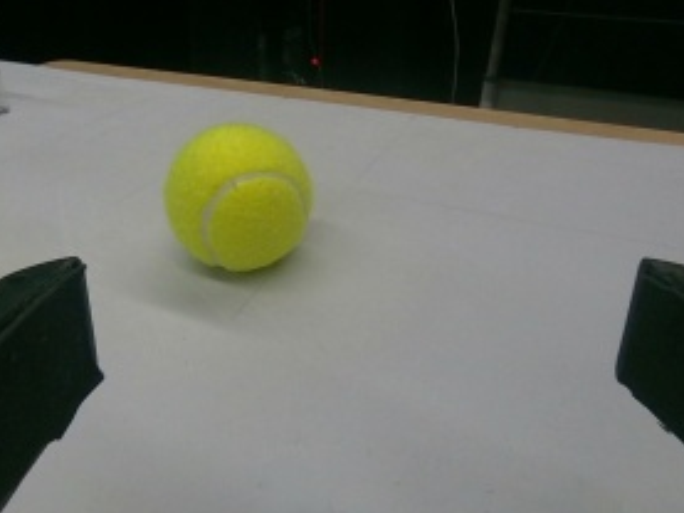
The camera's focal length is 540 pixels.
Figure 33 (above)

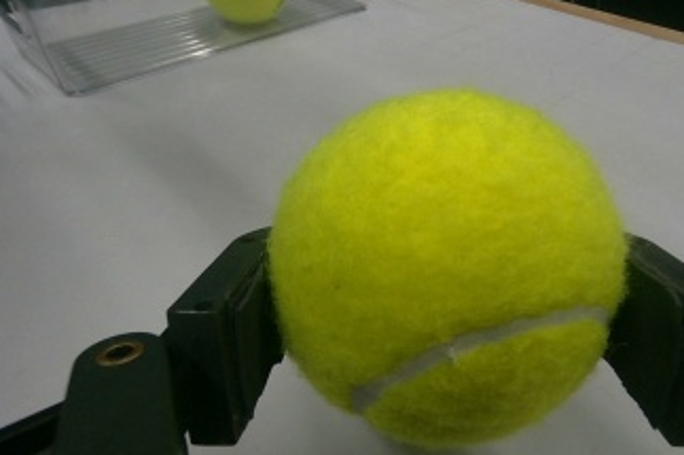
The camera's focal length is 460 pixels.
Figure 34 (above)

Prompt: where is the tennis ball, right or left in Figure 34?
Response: right

